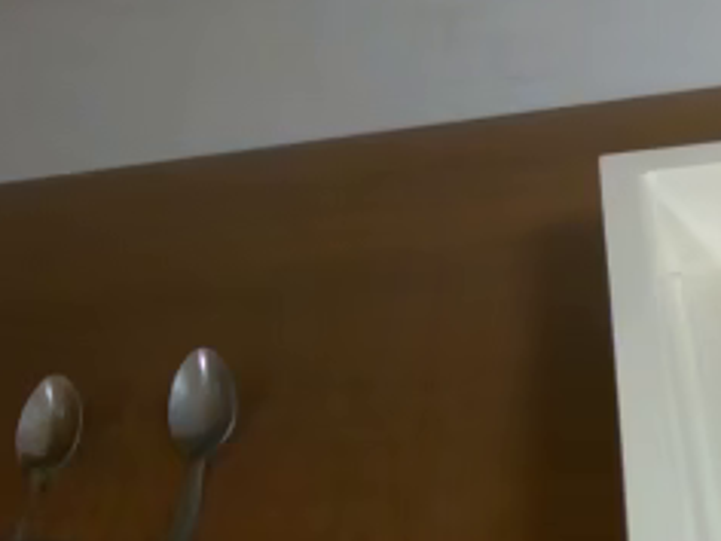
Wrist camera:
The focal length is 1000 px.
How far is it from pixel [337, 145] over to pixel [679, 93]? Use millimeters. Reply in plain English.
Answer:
Pixel [679, 93] lies at a distance from pixel [337, 145] of about 219 mm.
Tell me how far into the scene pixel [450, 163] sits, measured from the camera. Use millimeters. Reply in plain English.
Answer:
Relative to the camera, pixel [450, 163] sits at a depth of 580 mm.
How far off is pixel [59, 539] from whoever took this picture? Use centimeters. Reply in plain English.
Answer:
The distance from the camera to pixel [59, 539] is 38.6 cm.
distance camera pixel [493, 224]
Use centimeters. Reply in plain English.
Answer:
The range from the camera to pixel [493, 224] is 50.7 cm.
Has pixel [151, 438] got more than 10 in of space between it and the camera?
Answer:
Yes.
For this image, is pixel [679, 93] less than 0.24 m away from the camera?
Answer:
No.
